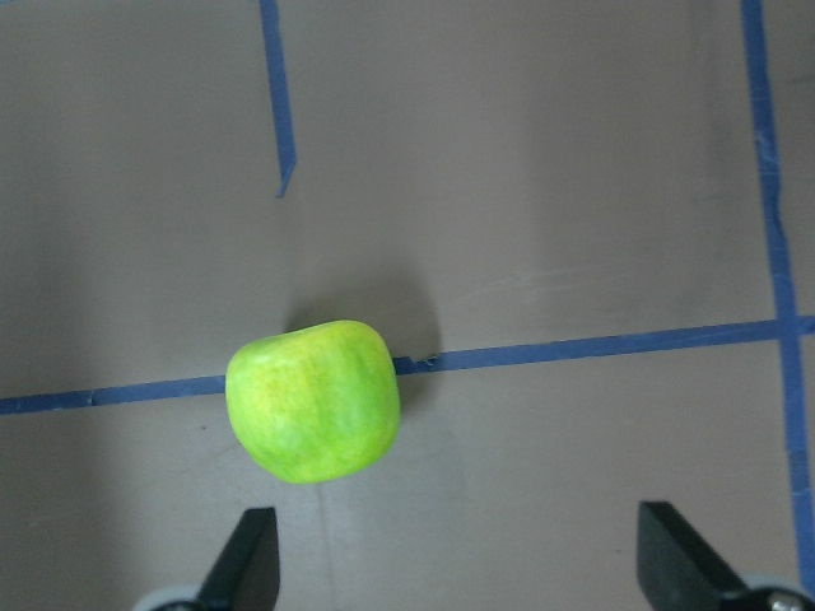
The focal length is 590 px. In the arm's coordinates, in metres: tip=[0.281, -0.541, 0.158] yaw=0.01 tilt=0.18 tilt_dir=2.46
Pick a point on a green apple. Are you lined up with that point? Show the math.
Green apple: pixel (312, 395)
Where the gripper would land: (474, 412)
Offset right in the picture ≈ -0.067 m
Offset up in the picture ≈ 0.021 m
Picture right, in the arm's axes = (cos(yaw), sin(yaw)) = (cos(0.01), sin(0.01)) = (1.000, 0.010)
Picture up, in the arm's axes = (-sin(yaw), cos(yaw)) = (-0.010, 1.000)
Move = offset right · picture right + offset up · picture up = -0.067 · (1.000, 0.010) + 0.021 · (-0.010, 1.000) = (-0.067, 0.020) m
Target = tip + move = (0.281, -0.541) + (-0.067, 0.020) = (0.214, -0.521) m
Distance to move = √((-0.067)² + 0.020²) = 0.070 m
Lined up (within 0.02 m)? 0.070 ≥ 0.02, so no
